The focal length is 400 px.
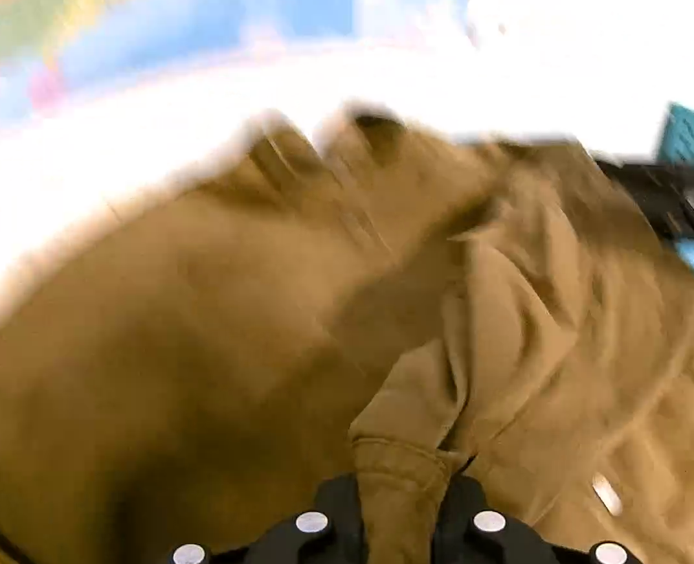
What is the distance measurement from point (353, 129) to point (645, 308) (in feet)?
0.916

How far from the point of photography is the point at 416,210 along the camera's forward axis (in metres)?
0.318

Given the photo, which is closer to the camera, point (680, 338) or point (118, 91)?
point (680, 338)

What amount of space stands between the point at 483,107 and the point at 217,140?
1.011ft

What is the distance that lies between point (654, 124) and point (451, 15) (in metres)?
0.573

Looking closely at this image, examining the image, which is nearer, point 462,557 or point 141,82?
point 462,557

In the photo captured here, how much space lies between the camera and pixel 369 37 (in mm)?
329

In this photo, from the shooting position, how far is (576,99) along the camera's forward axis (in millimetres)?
480

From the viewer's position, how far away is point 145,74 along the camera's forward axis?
0.262 m

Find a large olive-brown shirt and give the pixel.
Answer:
(214,329)

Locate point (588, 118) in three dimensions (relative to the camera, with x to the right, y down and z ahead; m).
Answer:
(0.370, -0.279, 0.515)

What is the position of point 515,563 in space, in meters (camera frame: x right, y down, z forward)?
(0.028, 0.048, 0.051)

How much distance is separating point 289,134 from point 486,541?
28.0 cm

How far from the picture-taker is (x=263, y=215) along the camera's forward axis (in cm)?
27.2

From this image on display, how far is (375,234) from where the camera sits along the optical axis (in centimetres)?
29.8

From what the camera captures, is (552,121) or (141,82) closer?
(141,82)

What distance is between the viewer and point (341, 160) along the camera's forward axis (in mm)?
309

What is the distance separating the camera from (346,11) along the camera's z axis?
30.2cm
